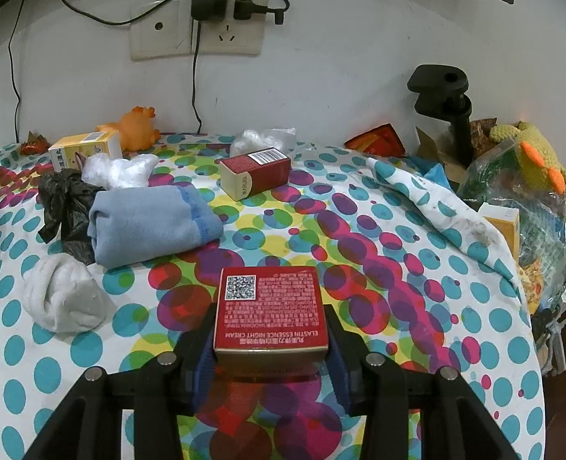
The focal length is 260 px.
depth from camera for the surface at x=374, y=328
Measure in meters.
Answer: Roughly 0.148 meters from the viewpoint.
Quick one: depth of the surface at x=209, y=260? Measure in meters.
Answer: Estimated at 0.172 meters.
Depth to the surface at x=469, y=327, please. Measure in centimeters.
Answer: Roughly 15.3 centimeters from the viewpoint.
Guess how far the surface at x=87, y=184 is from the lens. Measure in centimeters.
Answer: The camera is 16.2 centimeters from the surface at x=87, y=184.
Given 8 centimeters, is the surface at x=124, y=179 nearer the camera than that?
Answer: no
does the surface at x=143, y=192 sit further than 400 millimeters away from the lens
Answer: no
